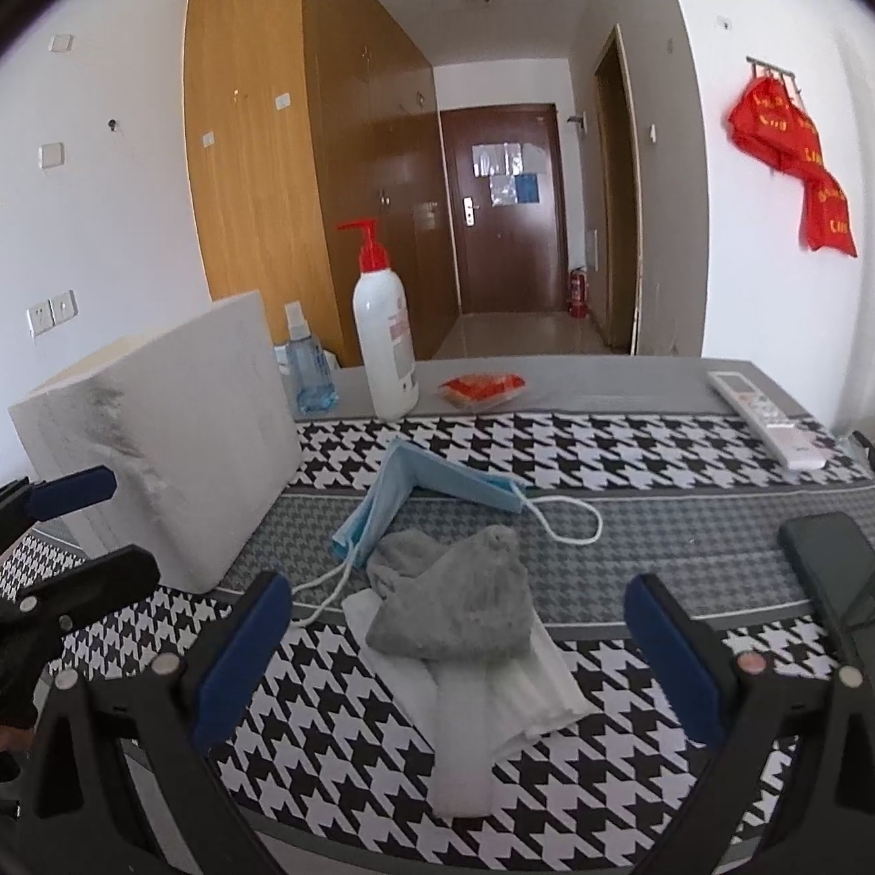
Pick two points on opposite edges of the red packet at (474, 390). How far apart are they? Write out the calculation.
Physical span ≈ 8.6 cm
Edges: (442, 394), (525, 384)
Apparent span = sqrt((525 - 442)^2 + (394 - 384)^2) = 84 px
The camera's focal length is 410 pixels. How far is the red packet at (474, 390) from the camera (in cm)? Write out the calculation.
Depth = focal length * physical span / apparent span = 410 * 8.6 / 84 = 42.0 cm
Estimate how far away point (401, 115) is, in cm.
186.3
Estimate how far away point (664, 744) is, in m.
0.130
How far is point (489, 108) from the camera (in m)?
2.644
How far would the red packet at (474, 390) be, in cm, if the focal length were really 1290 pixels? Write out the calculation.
Depth = focal length * physical span / apparent span = 1290 * 8.6 / 84 = 132.1 cm
